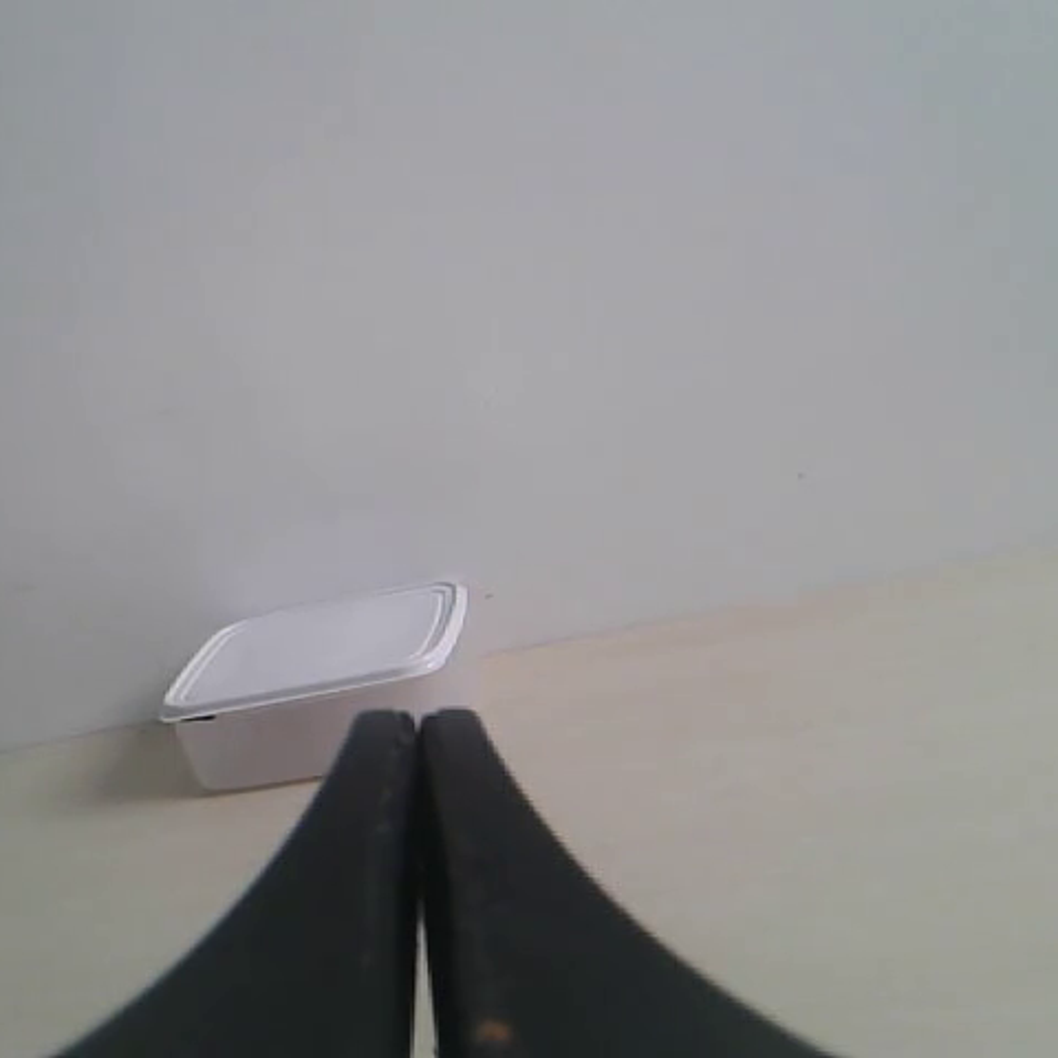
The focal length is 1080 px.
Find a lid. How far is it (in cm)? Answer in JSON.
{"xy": [382, 638], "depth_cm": 66.9}
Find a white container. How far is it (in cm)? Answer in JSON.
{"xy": [261, 706], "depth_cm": 63.9}
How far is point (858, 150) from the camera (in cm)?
60.2
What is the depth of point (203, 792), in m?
0.676
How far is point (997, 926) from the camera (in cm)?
40.2
